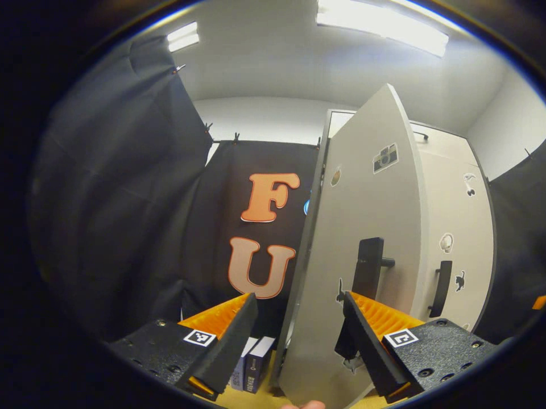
### How distant is point (288, 76) from point (190, 269), in millimeters? Digits only.
1699

### Q: distance between point (174, 316) and point (336, 75), in millimeters? Digits only.
2020

### need distance point (251, 260) to point (309, 146)
Report lengths in millimeters. Digits only.
711

